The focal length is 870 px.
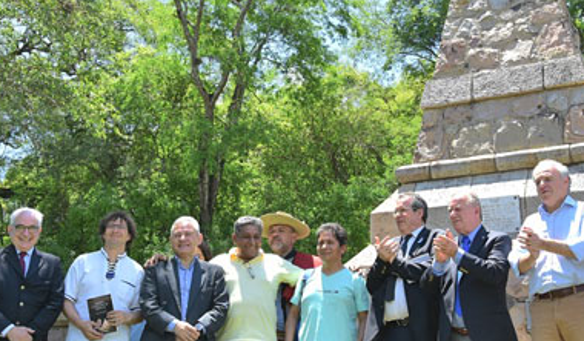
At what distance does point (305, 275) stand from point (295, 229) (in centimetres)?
62

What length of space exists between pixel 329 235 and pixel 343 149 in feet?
51.6

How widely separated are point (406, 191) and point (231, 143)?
32.0ft

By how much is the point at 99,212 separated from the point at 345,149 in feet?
21.6

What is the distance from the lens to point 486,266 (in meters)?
4.65

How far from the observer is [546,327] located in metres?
4.58

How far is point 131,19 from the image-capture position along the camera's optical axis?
15375 mm

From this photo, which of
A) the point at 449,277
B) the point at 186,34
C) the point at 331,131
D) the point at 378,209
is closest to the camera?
the point at 449,277

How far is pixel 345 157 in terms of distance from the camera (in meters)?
21.1

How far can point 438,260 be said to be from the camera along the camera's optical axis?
485 cm

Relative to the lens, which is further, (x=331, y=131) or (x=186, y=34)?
(x=331, y=131)

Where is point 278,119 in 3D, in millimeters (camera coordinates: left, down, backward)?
(321, -1267, -21304)

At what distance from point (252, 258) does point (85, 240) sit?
1309 centimetres

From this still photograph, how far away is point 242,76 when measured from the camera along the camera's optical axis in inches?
723

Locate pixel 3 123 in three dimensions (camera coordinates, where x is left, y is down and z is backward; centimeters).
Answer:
(379, -62, -1142)

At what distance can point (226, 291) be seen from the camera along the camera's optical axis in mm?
5365

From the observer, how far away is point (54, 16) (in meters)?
10.4

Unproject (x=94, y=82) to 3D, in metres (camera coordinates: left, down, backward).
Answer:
(3.32, -1.49, -14.57)

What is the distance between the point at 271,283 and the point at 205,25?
1402 cm

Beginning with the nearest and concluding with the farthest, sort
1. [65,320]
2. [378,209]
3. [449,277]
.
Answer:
[449,277]
[65,320]
[378,209]

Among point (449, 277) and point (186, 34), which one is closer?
point (449, 277)

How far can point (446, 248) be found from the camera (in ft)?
15.3

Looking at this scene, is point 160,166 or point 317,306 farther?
point 160,166
